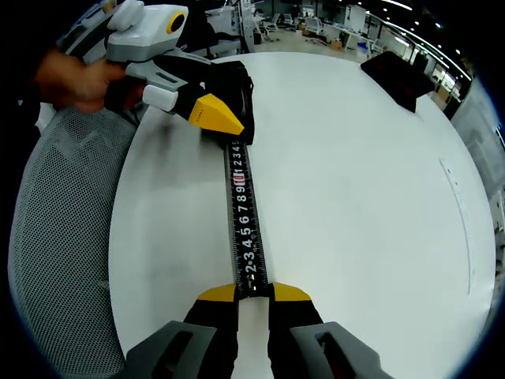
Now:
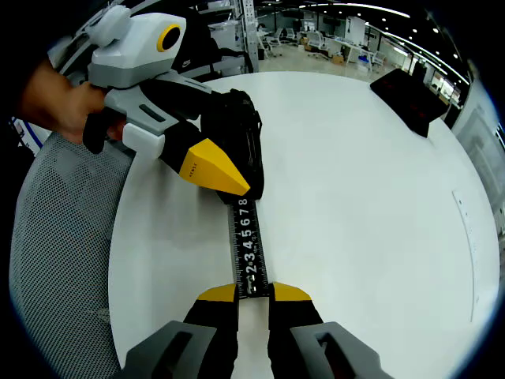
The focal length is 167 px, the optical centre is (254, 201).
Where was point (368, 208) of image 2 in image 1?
[353, 157]
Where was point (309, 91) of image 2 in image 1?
[301, 68]
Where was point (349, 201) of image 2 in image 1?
[334, 150]
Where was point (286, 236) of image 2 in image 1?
[278, 173]
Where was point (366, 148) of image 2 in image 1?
[351, 113]
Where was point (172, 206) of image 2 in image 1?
[176, 156]
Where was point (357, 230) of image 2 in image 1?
[342, 173]
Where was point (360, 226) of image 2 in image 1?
[345, 170]
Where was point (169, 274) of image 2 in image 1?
[171, 212]
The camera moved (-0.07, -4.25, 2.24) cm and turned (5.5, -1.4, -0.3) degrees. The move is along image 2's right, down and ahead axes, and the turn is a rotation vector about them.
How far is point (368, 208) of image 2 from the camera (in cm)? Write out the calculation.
Same point in image 1: (353, 157)
Lens distortion: too large to triangulate
Depth ~ 14.9 cm
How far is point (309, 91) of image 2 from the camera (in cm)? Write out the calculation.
Same point in image 1: (301, 68)
Lens distortion: too large to triangulate
Depth ~ 28.1 cm
